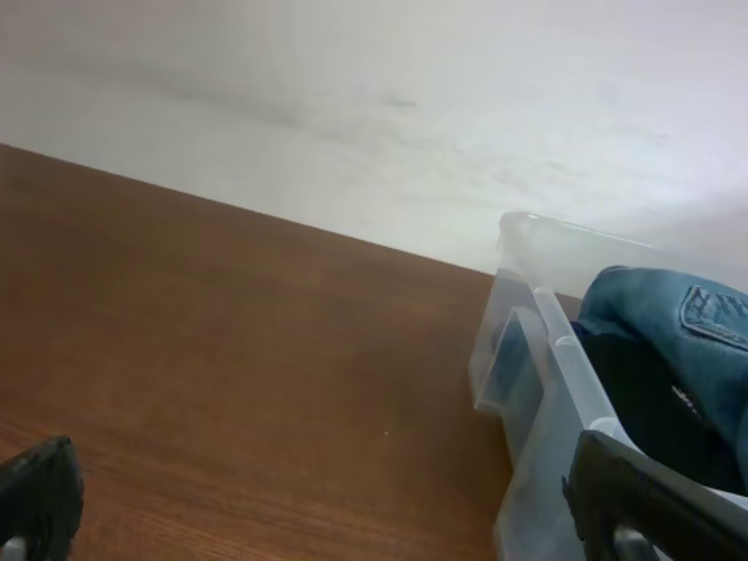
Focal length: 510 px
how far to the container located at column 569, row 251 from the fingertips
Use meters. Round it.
0.37 meters
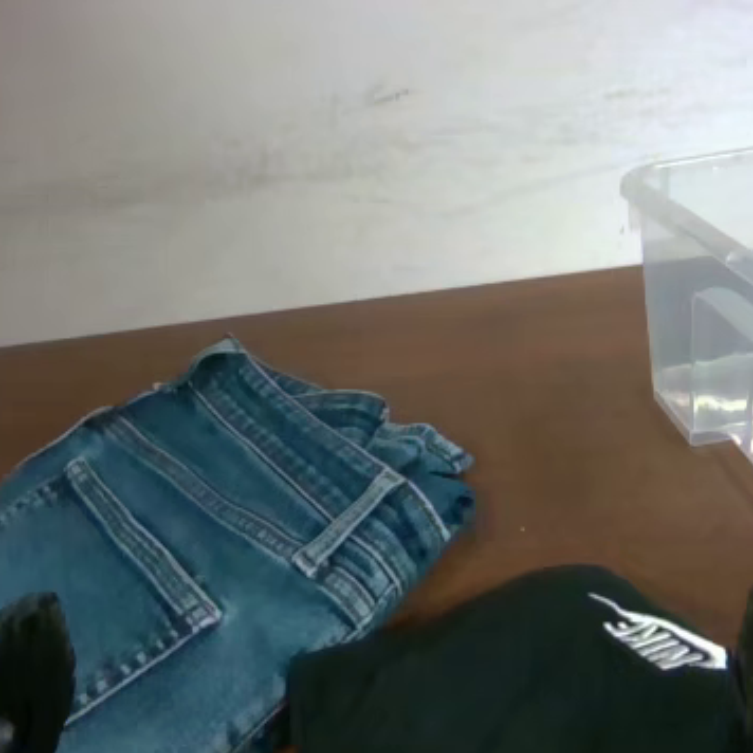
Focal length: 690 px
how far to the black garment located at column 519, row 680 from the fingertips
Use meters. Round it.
0.15 meters
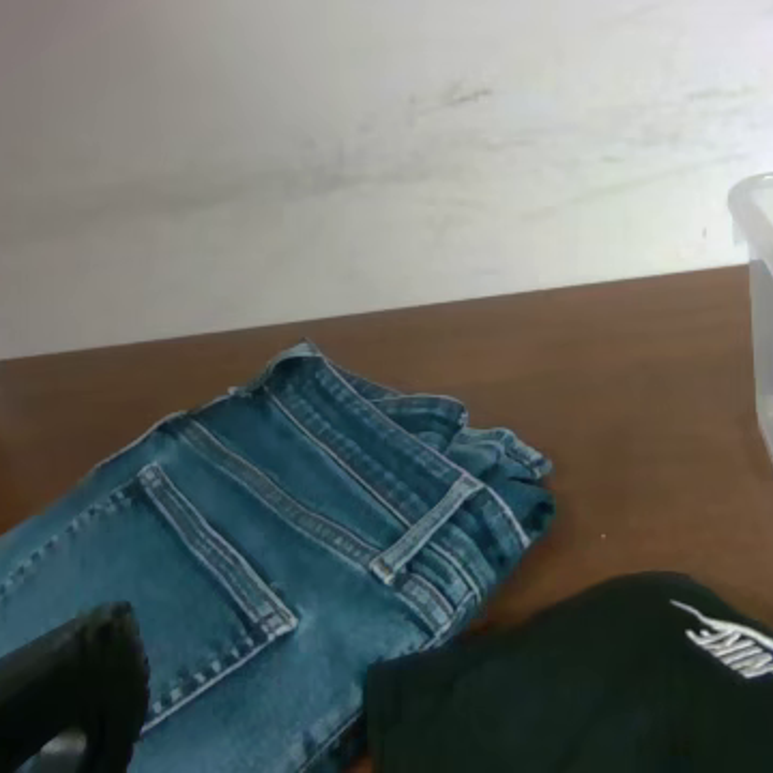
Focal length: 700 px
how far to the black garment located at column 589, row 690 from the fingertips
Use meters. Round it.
0.15 meters
